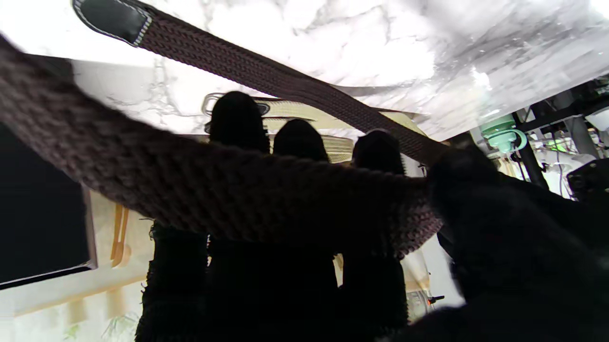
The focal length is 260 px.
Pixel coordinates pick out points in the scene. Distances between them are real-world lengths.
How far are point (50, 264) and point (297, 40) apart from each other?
23.4 cm

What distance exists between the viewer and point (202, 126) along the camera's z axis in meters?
0.341

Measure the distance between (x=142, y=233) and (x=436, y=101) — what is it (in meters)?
0.648

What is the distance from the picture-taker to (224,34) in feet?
0.658

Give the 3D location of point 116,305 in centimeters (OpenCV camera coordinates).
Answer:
(-33.9, 24.7, 48.1)

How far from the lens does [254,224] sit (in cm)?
8.4

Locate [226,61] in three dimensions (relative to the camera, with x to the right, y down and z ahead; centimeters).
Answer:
(-6.0, -9.3, 21.5)

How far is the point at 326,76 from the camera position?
0.972 ft

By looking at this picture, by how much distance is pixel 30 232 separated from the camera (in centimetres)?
14.2

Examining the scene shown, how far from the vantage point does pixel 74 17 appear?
6.14 inches

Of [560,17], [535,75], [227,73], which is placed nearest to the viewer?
[227,73]

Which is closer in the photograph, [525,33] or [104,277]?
[525,33]

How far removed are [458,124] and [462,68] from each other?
37.7 centimetres

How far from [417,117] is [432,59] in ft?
0.776

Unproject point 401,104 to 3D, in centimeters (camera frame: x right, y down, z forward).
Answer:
(17.9, -12.0, 44.7)

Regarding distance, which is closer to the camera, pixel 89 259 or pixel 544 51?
pixel 89 259

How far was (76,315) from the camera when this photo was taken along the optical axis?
443 millimetres

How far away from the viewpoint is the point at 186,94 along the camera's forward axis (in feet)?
0.860

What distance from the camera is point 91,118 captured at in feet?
0.229

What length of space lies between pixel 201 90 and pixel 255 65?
0.068 meters

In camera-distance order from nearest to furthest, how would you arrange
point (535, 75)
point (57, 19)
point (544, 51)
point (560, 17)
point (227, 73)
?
point (57, 19)
point (227, 73)
point (560, 17)
point (544, 51)
point (535, 75)

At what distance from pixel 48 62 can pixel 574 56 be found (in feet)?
2.273

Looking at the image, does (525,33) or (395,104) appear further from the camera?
(395,104)
